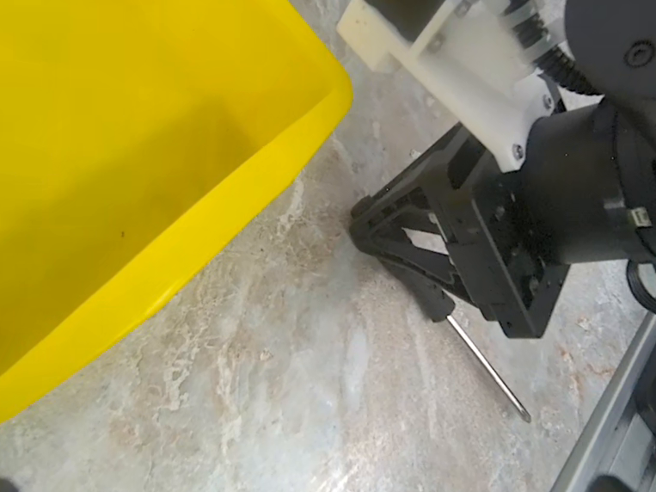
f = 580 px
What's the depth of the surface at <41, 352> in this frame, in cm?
~15.8 centimetres
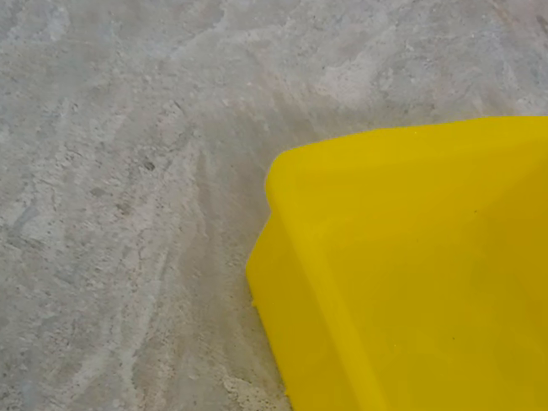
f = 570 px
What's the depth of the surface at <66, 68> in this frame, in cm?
~30.4 centimetres
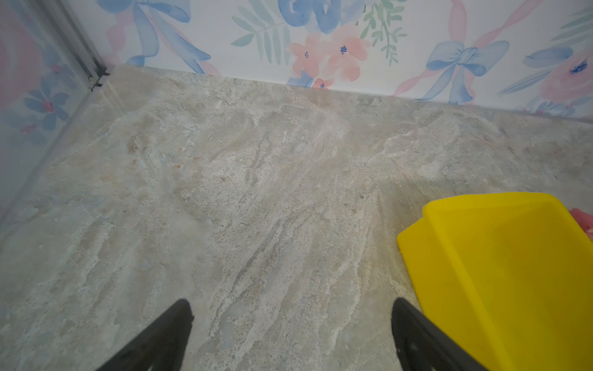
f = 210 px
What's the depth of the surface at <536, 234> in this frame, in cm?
~25.4 centimetres
